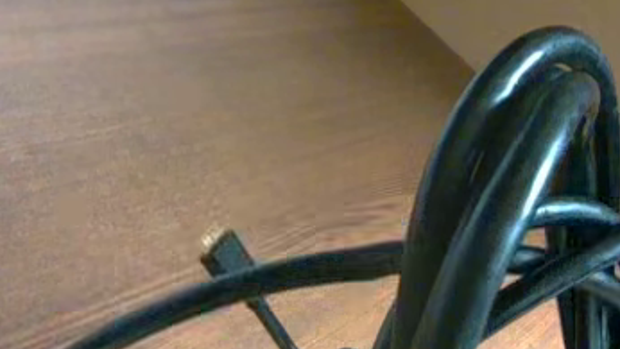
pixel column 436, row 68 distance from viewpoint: 86.2 cm.
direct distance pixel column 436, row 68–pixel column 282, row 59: 26.7 cm.
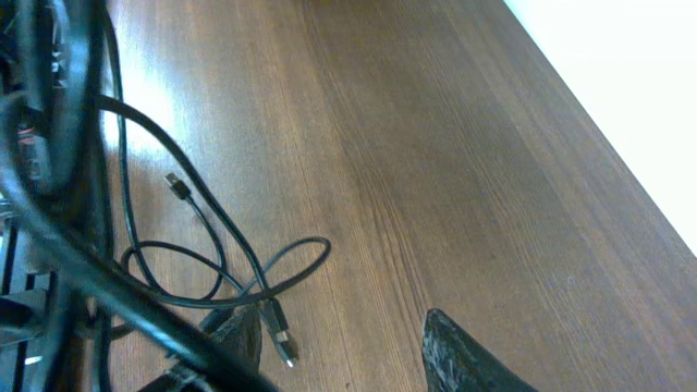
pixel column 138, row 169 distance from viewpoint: 43.8 cm.
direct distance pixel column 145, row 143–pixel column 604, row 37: 69.1 cm.
